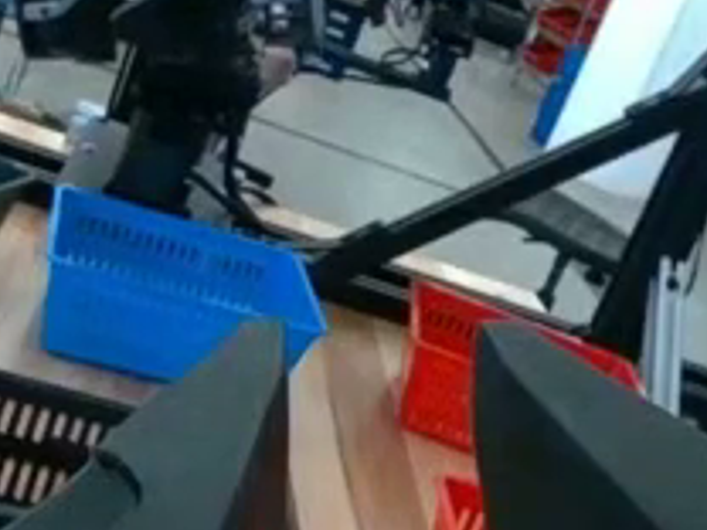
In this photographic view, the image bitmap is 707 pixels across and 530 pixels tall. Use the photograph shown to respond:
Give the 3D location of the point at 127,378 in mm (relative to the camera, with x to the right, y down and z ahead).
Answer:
(-121, 60, 589)

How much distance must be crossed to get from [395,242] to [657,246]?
0.19 metres

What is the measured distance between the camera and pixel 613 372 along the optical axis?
0.74 metres

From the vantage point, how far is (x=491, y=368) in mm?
98

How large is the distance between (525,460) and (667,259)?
0.74m

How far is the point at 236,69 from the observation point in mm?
670

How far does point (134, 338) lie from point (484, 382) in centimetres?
50.1

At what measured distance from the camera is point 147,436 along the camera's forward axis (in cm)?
7.9

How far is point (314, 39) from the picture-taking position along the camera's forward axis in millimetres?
628

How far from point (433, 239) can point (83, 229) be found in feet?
0.87

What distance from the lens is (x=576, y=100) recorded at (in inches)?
151.99

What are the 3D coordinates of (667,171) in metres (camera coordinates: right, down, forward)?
(0.221, -0.067, 0.786)

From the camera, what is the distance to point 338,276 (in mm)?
814

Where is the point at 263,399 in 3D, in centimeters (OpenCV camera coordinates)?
(-0.7, 1.0, 8.6)

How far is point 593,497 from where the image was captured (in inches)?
3.03

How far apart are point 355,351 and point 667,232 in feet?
0.80

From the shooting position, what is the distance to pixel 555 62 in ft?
13.01
